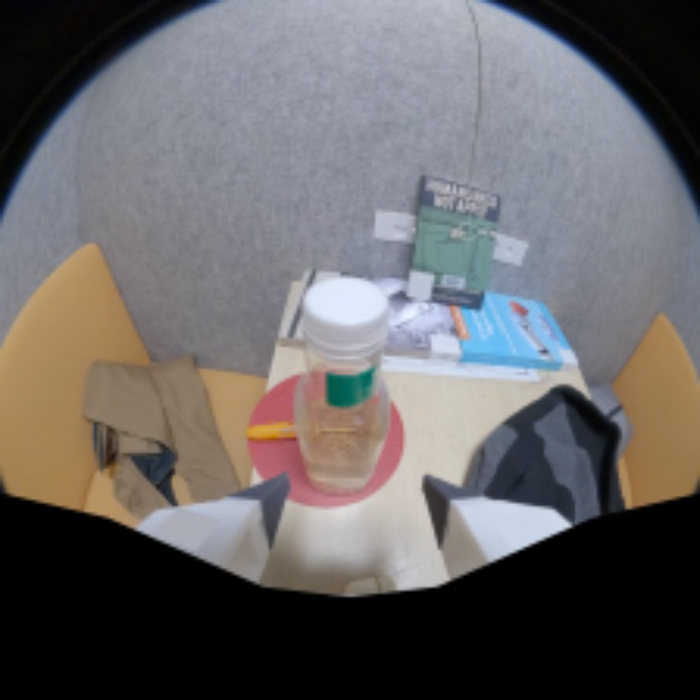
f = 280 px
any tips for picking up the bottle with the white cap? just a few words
grip the body gently, keep upright
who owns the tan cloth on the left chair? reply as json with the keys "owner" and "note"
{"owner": null, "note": "can't tell who owns it from a photo"}
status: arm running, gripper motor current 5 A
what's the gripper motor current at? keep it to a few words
it's at 5 A
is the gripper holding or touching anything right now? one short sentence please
the gripper's jaws are open and it isn't holding anything.
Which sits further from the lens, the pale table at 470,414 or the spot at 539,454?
The pale table.
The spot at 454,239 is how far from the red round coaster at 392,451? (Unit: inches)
13.0 inches.
